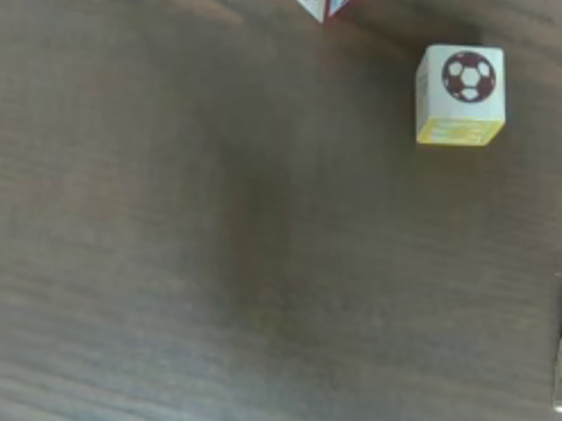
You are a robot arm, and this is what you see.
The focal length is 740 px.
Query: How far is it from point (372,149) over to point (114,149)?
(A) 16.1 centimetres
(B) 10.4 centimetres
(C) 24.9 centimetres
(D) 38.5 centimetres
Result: B
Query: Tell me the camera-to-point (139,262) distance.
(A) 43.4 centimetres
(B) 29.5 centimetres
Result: B
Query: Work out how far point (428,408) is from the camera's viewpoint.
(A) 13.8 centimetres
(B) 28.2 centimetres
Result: B
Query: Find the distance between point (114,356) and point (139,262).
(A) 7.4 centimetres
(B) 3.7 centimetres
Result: B
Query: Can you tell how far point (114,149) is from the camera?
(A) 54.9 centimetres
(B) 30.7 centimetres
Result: B
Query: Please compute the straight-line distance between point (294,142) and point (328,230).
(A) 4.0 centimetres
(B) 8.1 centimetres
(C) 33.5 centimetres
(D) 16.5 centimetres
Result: A
